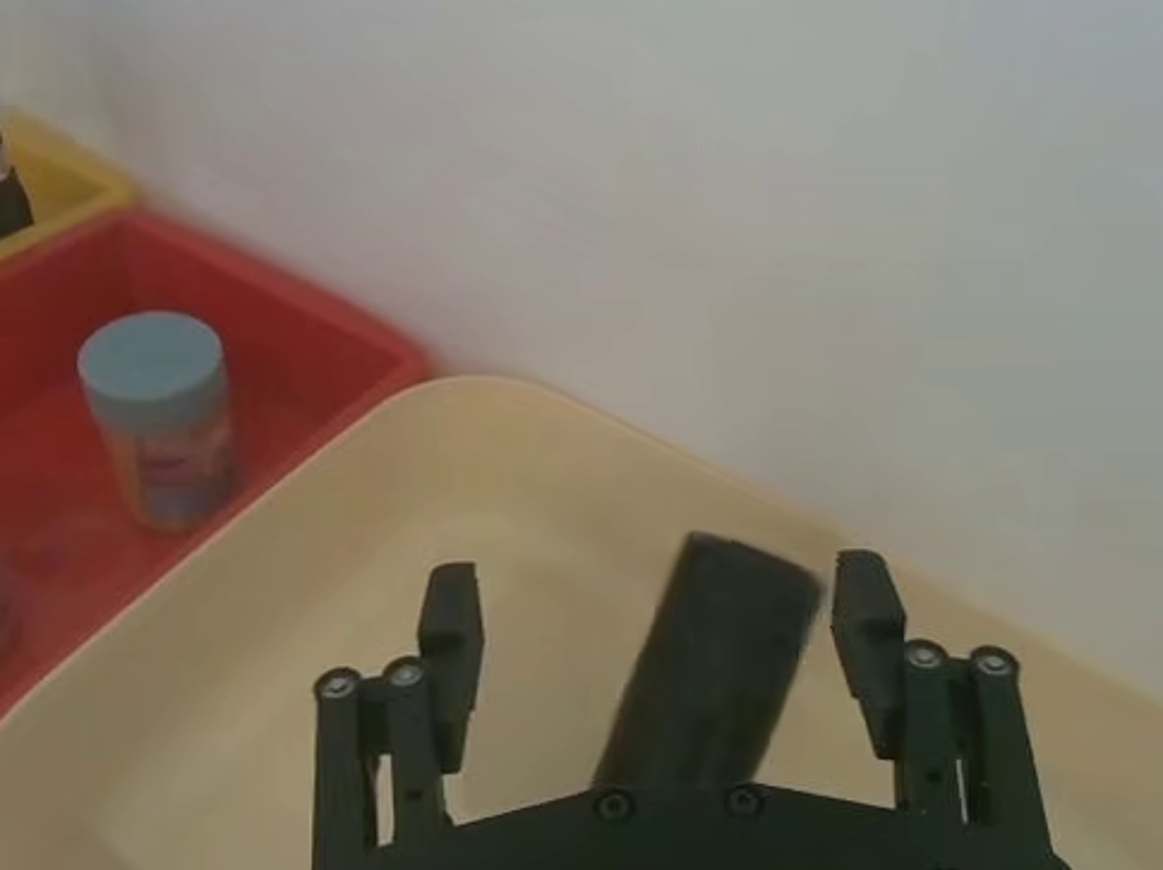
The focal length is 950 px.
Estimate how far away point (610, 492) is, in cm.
38.0
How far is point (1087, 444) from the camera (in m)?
0.284
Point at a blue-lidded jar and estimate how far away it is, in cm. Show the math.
Position in the image: (149, 367)
Endpoints: (107, 438), (226, 401)
Apparent size = √((226 − 107)² + (438 − 401)²) = 125 px
True size ≈ 4.3 cm
Depth = focal length × true size ÷ apparent size = 950 × 4.3 ÷ 125 = 32.7 cm
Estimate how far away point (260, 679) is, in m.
0.340
